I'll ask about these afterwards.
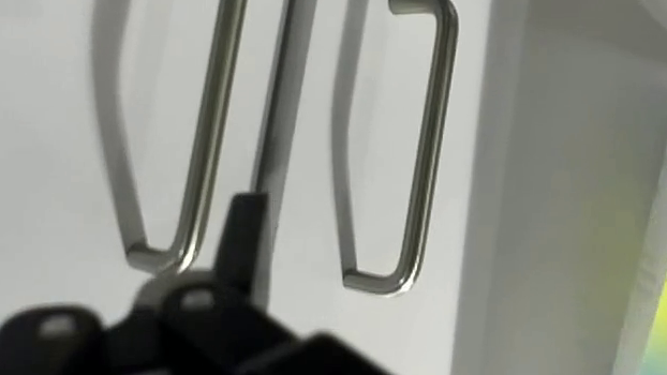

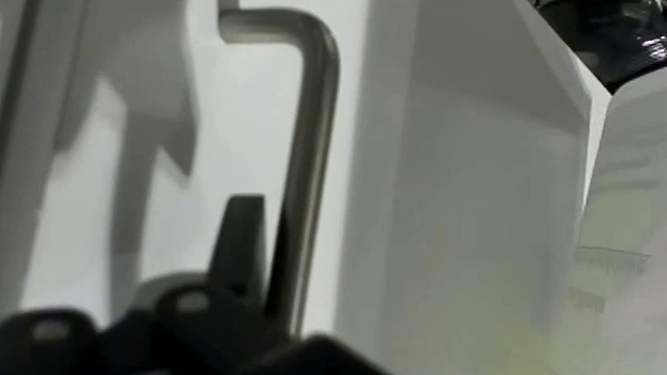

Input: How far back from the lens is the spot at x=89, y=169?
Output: 6.2 in.
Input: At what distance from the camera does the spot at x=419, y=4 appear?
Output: It's about 10.1 in away.
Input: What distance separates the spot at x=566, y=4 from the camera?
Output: Looks like 42.6 in.
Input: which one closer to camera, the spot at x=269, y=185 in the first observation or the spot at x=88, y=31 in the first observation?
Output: Should be the spot at x=88, y=31 in the first observation.
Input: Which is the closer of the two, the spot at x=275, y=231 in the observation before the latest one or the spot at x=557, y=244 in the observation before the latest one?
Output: Closer: the spot at x=275, y=231 in the observation before the latest one
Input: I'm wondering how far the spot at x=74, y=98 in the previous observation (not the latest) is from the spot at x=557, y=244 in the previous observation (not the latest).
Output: Best guess: 9.9 in.
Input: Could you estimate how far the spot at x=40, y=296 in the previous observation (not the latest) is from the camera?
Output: It's about 8.7 in away.
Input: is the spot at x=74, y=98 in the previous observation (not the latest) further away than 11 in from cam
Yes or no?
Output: No
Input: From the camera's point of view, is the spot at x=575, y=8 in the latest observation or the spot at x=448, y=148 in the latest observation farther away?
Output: The spot at x=575, y=8 in the latest observation is further away.
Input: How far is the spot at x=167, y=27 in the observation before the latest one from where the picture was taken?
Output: It's roughly 9.4 in from the lens.
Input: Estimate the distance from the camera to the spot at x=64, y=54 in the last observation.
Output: Roughly 5.9 in from the viewpoint.
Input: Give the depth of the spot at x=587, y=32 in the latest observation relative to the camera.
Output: That's 43.8 in.
